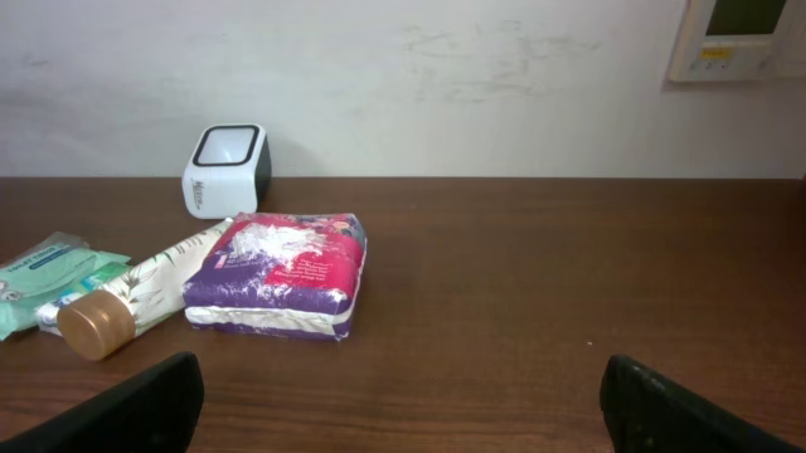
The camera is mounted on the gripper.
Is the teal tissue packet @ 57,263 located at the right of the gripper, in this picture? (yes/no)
No
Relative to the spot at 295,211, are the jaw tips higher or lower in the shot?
Lower
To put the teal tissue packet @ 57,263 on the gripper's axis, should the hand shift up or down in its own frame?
Down
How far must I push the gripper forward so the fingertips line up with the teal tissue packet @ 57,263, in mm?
Around 234mm
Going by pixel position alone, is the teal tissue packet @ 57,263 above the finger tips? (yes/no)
Yes
